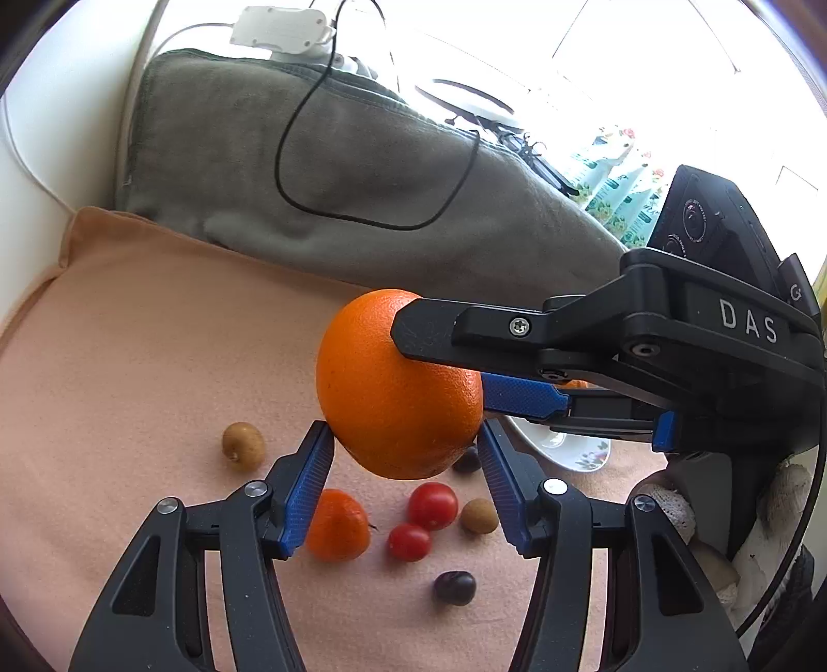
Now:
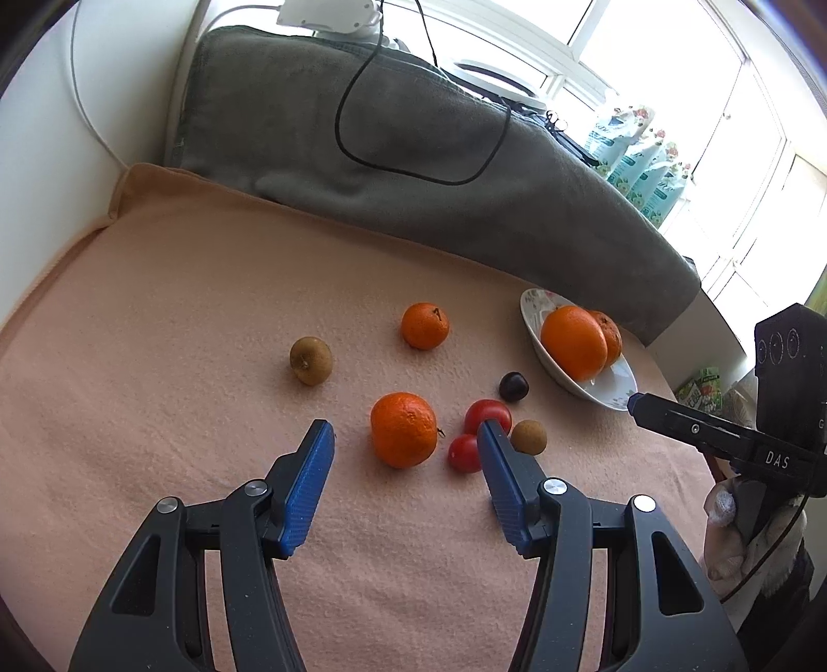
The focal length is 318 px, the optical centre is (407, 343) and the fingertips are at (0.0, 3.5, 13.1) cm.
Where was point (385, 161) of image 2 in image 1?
[332, 204]
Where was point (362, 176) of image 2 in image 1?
[310, 219]
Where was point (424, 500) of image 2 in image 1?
[359, 590]
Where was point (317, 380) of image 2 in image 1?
[250, 469]
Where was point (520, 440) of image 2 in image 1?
[469, 522]
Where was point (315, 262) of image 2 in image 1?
[258, 319]
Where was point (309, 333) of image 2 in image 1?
[244, 410]
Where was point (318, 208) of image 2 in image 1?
[266, 253]
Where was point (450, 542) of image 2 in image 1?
[386, 629]
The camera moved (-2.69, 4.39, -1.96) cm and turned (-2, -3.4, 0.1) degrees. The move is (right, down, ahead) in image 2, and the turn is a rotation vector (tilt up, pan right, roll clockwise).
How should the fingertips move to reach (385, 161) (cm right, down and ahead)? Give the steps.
Match in image 1: (332, 204)
Lens distortion: too large to triangulate
Depth ≈ 27.4 cm
Right of the camera ≈ -2.2 cm
Down from the camera ≈ -17.8 cm
From the fingertips = (right, down, depth) - fingertips = (-2.2, -17.8, 27.4) - (0.0, 3.5, 13.1) = (-2.2, -21.3, 14.3) cm
Would the fingertips close on that exact spot? no
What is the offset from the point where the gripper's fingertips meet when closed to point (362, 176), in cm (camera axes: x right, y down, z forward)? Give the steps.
Match in image 1: (310, 219)
Lens distortion: too large to triangulate
Depth ≈ 28.6 cm
Right of the camera ≈ -4.5 cm
Down from the camera ≈ -16.8 cm
From the fingertips = (right, down, depth) - fingertips = (-4.5, -16.8, 28.6) - (0.0, 3.5, 13.1) = (-4.5, -20.3, 15.5) cm
Would the fingertips close on that exact spot? no
